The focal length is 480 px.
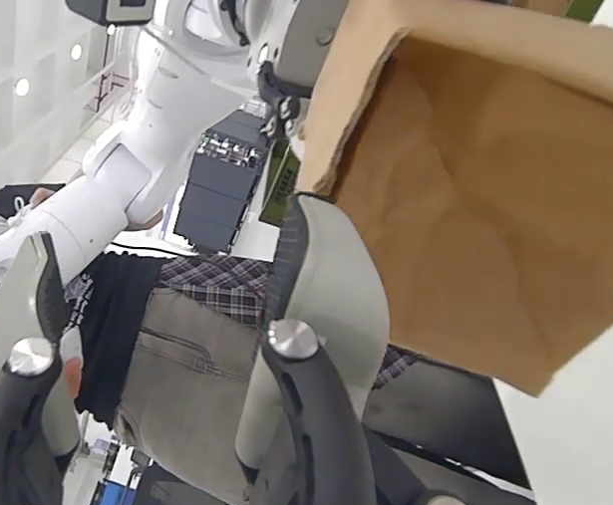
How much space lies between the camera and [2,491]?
0.185ft

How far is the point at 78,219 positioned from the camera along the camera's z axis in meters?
0.47

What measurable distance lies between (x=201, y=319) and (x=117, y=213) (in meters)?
0.23

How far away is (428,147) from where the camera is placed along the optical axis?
12.3cm

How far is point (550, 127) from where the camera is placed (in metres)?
0.12

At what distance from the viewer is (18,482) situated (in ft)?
0.20

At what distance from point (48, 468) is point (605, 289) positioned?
13.1cm

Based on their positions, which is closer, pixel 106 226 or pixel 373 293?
pixel 373 293

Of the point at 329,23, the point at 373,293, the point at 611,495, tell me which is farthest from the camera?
the point at 611,495

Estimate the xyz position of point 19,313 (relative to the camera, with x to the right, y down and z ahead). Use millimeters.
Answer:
(-58, 13, 86)

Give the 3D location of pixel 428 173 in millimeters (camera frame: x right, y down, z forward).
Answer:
(29, -19, 126)

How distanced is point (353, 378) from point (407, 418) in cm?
70.5

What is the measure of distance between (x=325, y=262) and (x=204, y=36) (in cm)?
29.5

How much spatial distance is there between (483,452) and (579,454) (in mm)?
436

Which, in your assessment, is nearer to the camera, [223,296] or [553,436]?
[553,436]

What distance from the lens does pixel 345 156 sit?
13.1 cm

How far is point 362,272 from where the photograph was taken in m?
0.10

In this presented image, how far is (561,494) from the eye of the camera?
1.250 feet

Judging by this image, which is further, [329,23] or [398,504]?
[329,23]

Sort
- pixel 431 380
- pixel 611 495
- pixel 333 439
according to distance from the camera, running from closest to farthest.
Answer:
1. pixel 333 439
2. pixel 611 495
3. pixel 431 380

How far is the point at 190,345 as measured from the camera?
0.66m

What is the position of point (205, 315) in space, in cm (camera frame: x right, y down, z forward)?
(-14.7, 9.2, 67.8)

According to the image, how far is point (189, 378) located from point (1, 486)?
0.63 metres
